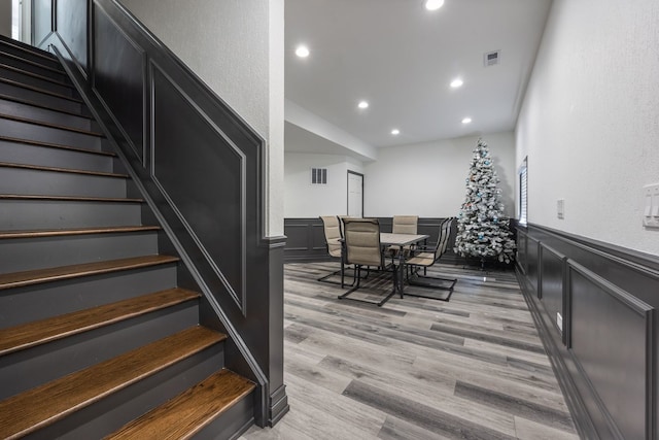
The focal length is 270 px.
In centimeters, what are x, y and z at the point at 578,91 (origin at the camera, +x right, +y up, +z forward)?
(151, 78, 162)

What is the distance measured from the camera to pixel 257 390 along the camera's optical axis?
1384mm

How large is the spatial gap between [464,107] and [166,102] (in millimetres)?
4407

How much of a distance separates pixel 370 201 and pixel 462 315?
4.84 m

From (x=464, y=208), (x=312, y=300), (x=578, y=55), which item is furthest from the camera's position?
(x=464, y=208)

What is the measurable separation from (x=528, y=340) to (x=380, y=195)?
529cm

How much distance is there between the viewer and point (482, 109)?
14.9 ft

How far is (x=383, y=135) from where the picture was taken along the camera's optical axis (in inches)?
242

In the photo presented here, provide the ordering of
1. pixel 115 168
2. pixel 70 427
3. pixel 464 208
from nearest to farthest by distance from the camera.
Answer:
pixel 70 427
pixel 115 168
pixel 464 208

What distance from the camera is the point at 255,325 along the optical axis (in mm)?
1437

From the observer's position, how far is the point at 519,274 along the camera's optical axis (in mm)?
4230

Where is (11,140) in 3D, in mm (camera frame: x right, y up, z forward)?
(-1964, 490, 1655)

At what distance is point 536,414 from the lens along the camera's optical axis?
1.47 metres

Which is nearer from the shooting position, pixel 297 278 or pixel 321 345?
pixel 321 345

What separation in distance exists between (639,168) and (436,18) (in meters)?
2.22

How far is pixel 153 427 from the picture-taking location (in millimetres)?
1082

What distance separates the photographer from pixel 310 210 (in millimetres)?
6496

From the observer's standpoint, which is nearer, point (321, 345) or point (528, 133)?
point (321, 345)

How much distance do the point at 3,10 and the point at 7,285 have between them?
18.5 feet

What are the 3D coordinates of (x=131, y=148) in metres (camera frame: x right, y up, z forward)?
(-1.57, 0.56, 2.12)

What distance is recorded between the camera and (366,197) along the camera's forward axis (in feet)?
24.6

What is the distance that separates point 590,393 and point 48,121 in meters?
3.91

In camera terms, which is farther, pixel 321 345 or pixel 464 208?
pixel 464 208
